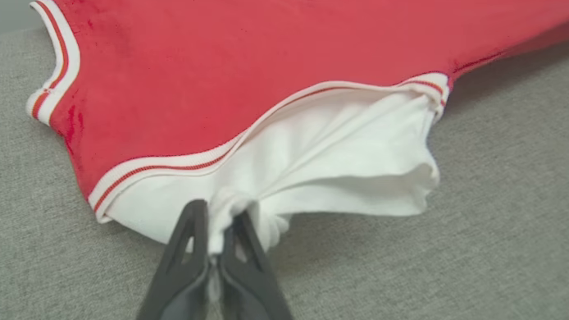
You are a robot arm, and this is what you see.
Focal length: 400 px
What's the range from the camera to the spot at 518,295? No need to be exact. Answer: Around 17 centimetres.
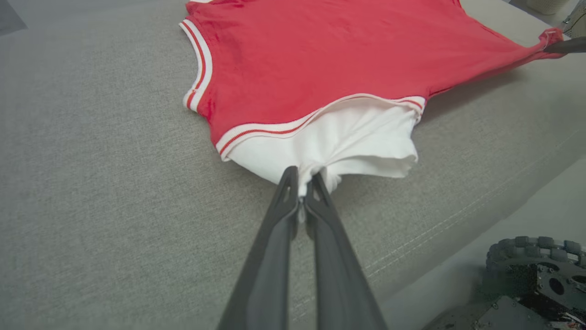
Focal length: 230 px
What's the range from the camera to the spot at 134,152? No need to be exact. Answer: Around 18 centimetres.
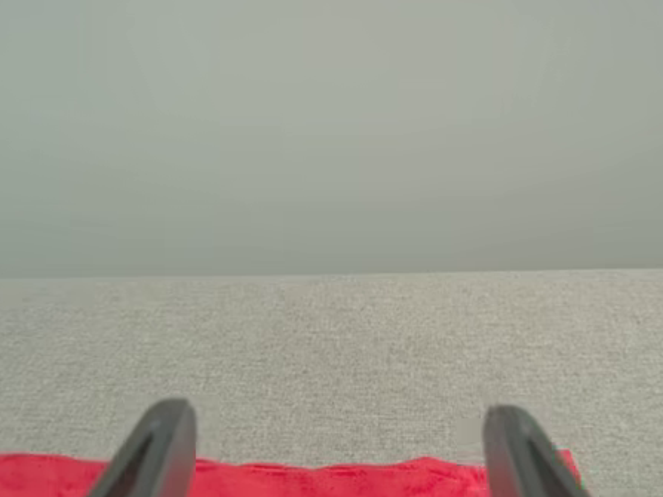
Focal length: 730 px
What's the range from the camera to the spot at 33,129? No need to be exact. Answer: Around 67 centimetres.
